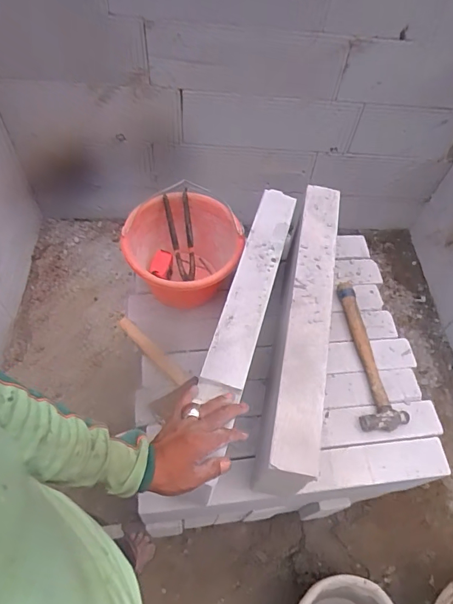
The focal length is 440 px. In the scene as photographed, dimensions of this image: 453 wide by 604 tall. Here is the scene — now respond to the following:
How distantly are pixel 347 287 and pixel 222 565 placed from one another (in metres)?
0.848

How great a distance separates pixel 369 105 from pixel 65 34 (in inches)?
36.98

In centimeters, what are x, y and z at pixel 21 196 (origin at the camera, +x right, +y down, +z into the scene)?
(-70.4, -36.1, 152.6)

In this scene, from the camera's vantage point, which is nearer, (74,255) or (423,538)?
(423,538)

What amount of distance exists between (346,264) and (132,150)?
2.928 feet

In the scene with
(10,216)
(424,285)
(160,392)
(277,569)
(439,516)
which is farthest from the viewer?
(424,285)

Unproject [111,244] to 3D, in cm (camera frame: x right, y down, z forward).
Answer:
(-44.9, -22.5, 171.7)

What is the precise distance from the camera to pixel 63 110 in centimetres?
143.7

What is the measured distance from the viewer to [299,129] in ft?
4.715

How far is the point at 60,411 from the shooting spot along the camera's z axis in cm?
51.9

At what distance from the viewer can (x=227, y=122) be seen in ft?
4.752

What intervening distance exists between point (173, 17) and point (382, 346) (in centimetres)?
101.4

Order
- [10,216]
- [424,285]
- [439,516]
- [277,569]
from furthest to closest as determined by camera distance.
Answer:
[424,285]
[10,216]
[439,516]
[277,569]

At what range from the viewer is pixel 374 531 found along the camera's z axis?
1.318m

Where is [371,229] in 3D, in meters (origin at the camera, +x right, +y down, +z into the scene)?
(0.600, -0.299, 1.789)

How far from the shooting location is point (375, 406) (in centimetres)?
86.3

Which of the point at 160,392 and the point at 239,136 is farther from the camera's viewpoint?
the point at 239,136

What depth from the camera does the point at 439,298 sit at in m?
1.606

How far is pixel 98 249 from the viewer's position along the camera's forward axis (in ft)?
5.577

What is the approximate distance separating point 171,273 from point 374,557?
1.033 m

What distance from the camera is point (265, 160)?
1531mm

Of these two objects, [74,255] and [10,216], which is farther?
[74,255]

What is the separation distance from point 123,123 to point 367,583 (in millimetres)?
1496
